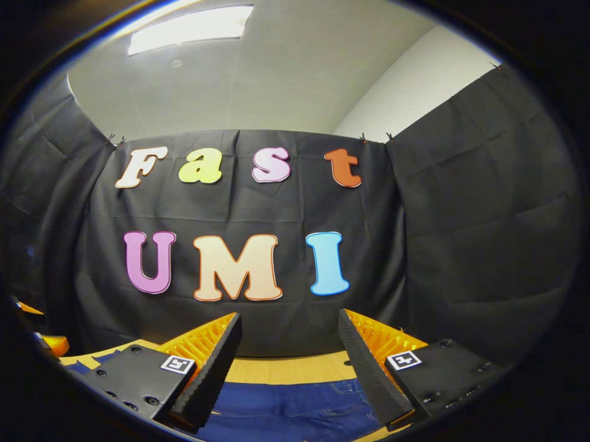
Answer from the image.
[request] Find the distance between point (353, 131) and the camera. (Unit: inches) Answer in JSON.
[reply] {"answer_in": 55.3}
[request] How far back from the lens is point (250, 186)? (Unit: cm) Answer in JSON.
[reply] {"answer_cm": 80.7}
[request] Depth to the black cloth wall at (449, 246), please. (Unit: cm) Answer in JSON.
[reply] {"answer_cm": 65.0}
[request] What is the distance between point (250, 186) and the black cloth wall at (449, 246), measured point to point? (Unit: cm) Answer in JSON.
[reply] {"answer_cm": 92.0}
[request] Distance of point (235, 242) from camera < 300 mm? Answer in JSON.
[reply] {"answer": false}
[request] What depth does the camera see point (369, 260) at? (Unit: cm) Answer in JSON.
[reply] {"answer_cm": 79.6}
